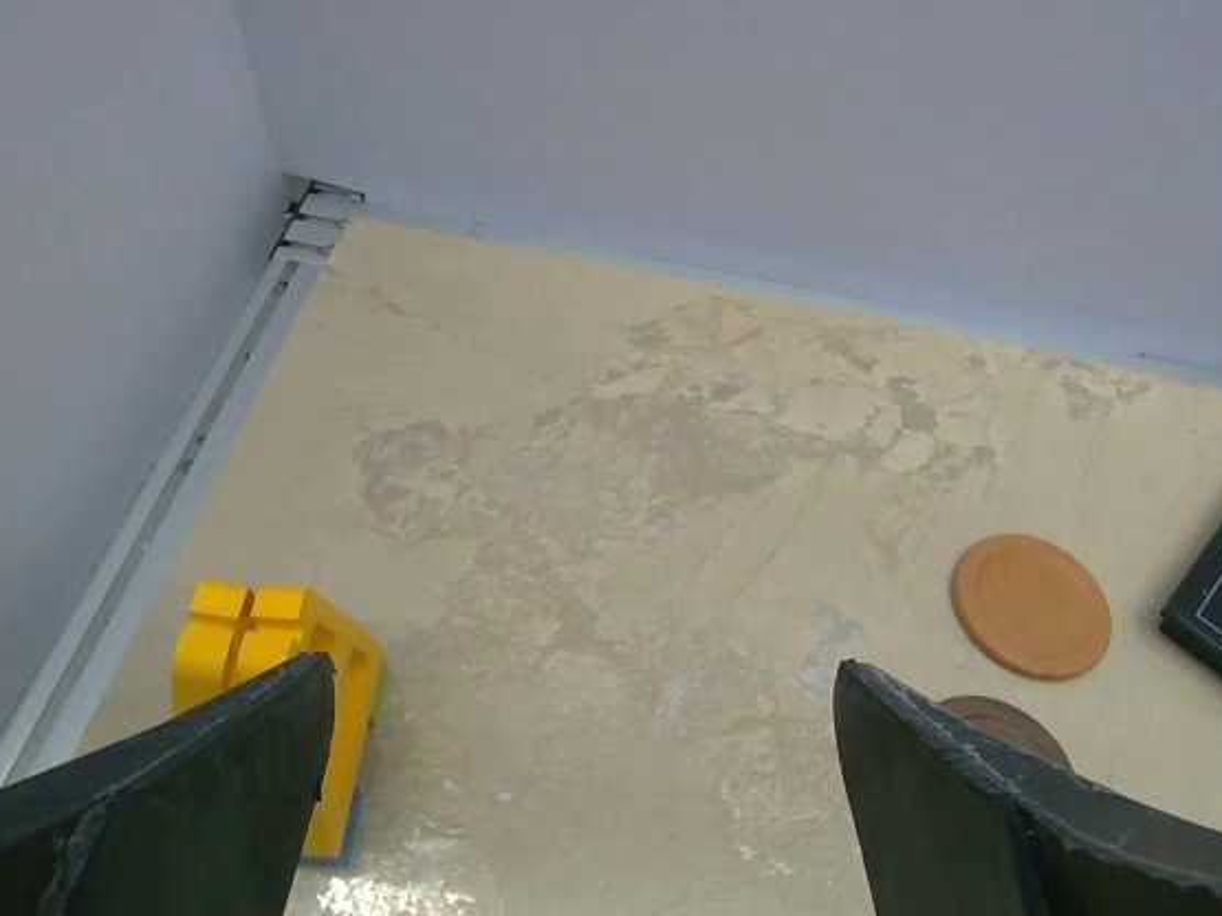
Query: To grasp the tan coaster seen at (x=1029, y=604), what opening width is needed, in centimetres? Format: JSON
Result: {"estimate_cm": 9.0}
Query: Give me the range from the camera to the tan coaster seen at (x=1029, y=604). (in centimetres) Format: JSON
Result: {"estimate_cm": 48.1}
